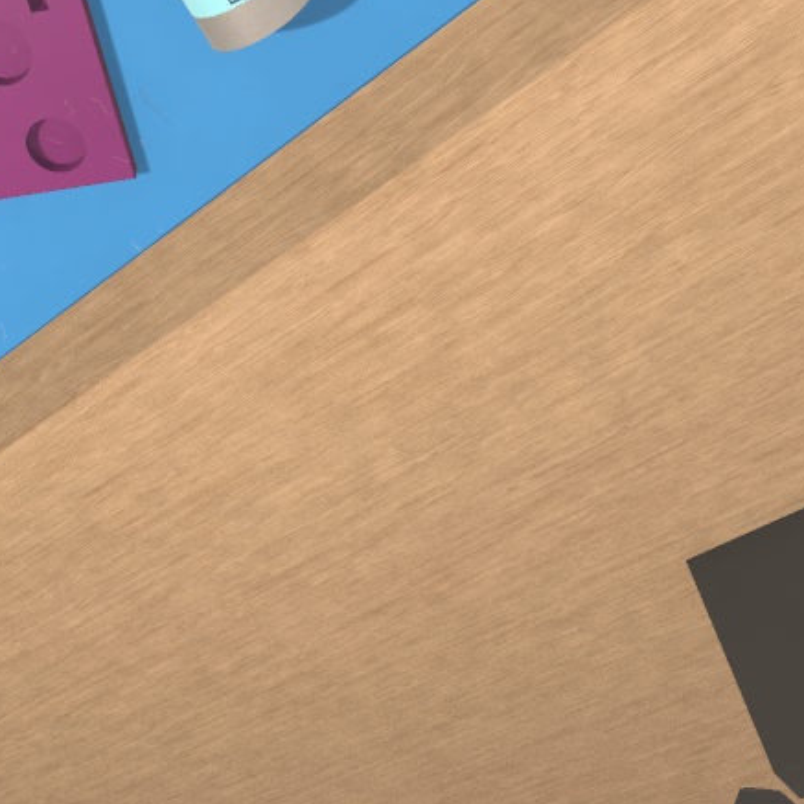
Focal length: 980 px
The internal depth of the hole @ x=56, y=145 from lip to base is 0.8 centimeters.
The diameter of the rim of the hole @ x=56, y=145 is 2.6 centimeters.
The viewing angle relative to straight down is 44 deg.
